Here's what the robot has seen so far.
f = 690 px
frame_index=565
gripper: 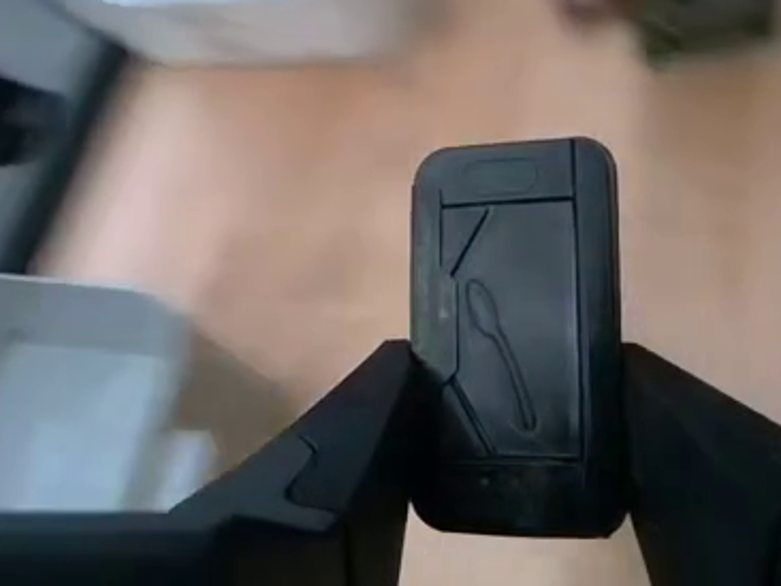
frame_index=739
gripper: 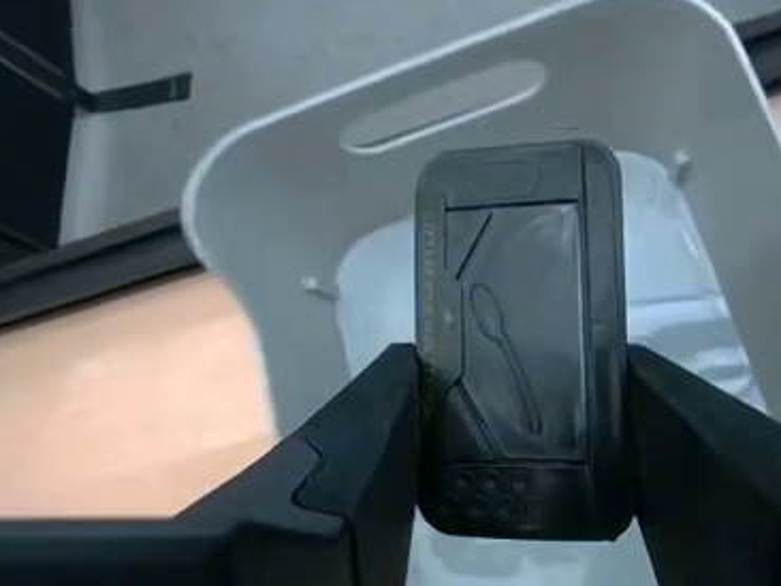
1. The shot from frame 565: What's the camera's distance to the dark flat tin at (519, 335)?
96 mm or so.
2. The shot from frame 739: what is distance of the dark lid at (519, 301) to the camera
98 mm.
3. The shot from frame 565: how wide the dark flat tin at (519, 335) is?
I'd say 29 mm.
